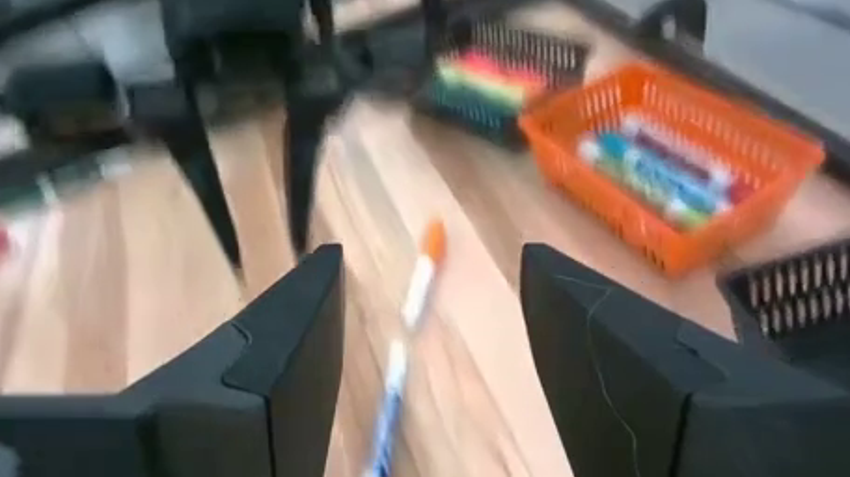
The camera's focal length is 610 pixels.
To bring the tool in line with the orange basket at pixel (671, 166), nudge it right.
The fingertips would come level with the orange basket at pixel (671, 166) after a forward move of 0.29 meters.
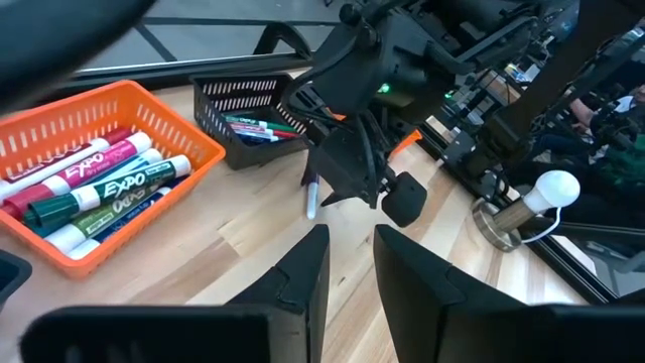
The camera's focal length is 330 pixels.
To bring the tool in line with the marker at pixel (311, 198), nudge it left.
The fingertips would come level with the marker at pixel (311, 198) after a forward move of 0.26 meters.
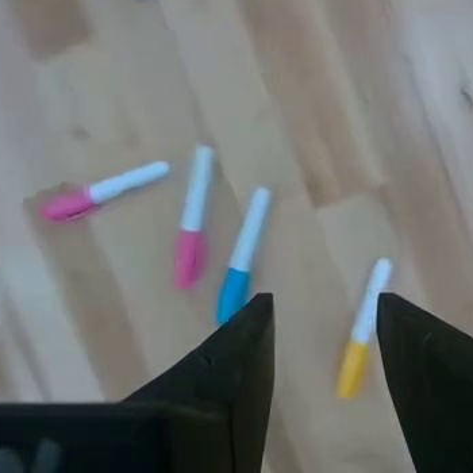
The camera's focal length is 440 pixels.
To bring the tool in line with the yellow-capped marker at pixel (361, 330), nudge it right.
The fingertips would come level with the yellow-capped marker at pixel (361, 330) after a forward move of 0.13 meters.
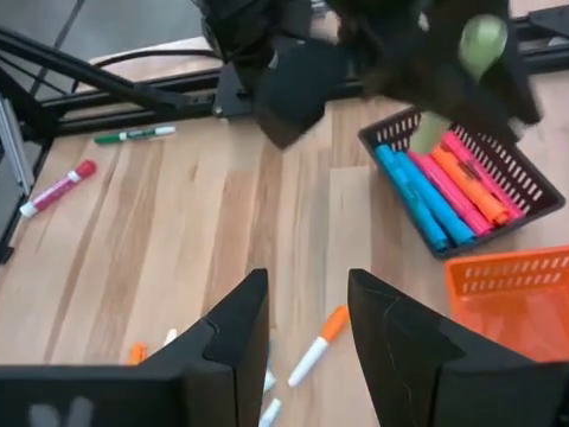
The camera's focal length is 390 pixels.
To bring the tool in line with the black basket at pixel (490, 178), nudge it right.
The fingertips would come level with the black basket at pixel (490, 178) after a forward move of 0.26 meters.
